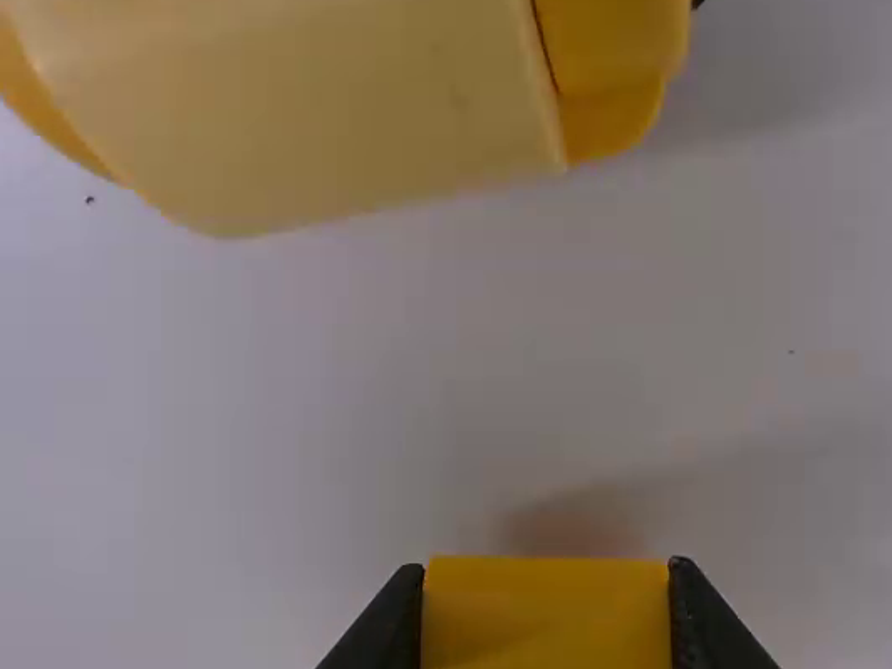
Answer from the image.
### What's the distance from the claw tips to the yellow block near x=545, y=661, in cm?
1.2cm.

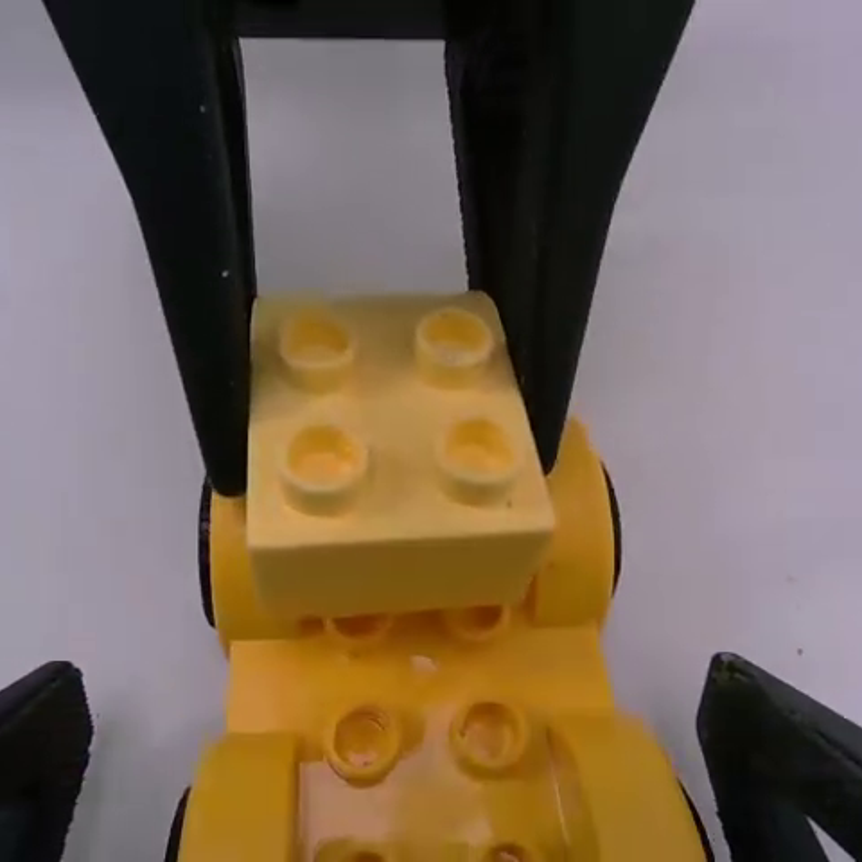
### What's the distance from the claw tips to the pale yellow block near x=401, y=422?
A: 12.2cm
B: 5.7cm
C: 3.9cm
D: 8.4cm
C

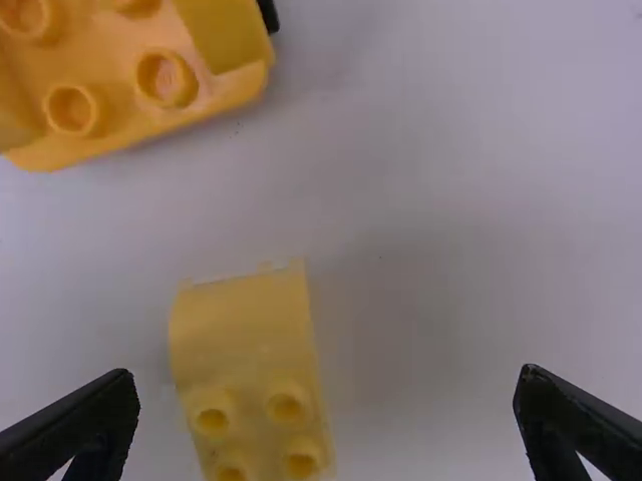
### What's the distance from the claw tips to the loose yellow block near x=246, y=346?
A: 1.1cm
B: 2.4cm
B

